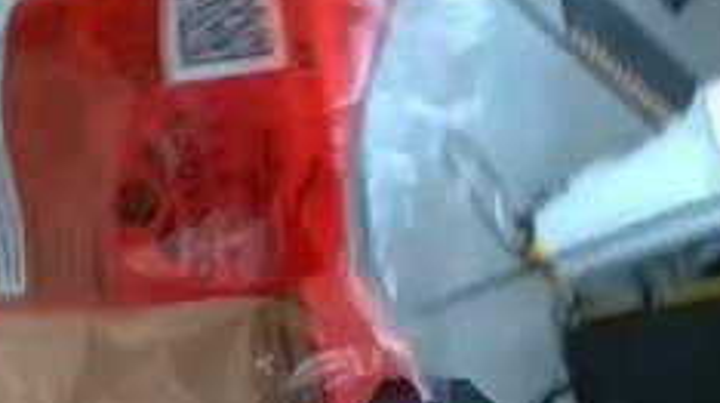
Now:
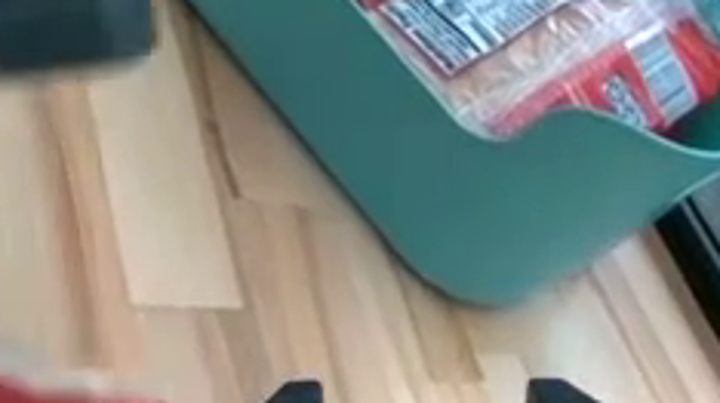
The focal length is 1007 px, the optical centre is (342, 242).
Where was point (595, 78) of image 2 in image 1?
out of view
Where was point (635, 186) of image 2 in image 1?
out of view
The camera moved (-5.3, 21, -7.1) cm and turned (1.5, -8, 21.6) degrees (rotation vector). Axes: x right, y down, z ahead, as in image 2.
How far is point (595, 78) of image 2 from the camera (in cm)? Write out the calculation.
Same point in image 1: out of view, so can't triangulate
Depth by eye: about 39.4 cm
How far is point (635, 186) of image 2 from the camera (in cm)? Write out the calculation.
Same point in image 1: out of view, so can't triangulate
Depth by eye: about 35.4 cm
